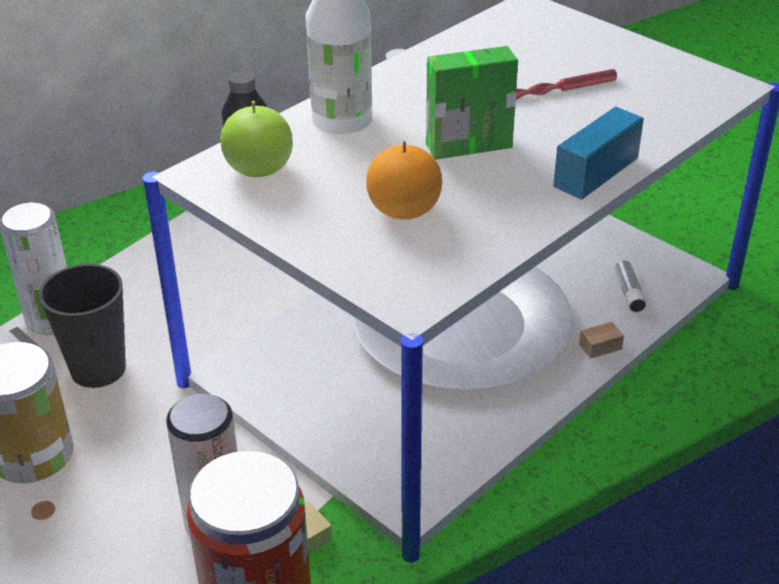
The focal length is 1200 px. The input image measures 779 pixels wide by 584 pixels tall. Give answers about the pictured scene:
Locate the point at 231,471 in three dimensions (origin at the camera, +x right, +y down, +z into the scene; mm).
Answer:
(-118, 134, 892)

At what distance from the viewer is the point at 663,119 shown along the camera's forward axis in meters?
1.09

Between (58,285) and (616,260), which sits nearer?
(58,285)

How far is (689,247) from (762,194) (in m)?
0.15

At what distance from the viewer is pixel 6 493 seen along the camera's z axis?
1068 mm

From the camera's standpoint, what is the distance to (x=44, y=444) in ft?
3.46

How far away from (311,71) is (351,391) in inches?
12.02

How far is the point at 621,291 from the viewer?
1262 mm

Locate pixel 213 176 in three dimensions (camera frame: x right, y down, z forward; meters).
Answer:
(-0.150, -0.099, 1.025)

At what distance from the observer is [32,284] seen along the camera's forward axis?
1188mm

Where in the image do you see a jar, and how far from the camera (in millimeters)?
(248,522), 854 millimeters

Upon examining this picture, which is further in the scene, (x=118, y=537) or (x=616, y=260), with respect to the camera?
(x=616, y=260)

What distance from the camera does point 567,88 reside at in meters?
1.13

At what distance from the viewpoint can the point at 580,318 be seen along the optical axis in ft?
4.03

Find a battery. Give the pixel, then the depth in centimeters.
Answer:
(630, 286), 124.0 centimeters

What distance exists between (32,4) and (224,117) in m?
0.27

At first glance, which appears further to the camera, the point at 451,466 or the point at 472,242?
the point at 451,466

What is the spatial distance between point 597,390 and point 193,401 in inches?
15.78

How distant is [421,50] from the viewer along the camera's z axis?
1200mm
